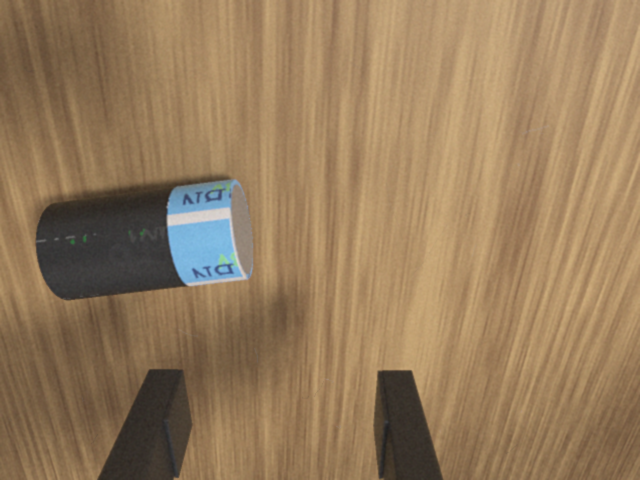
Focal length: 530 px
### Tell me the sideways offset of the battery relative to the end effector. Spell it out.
Left by four centimetres.

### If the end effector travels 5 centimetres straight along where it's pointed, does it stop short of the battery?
No.

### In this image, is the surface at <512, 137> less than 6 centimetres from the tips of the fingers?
No.

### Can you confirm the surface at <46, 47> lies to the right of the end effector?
No.

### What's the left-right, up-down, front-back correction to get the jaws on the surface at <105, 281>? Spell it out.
Left by six centimetres; up by one centimetre; forward by three centimetres.

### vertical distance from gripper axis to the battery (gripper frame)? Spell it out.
Up by three centimetres.

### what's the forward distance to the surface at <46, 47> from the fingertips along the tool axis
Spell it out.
Seven centimetres.

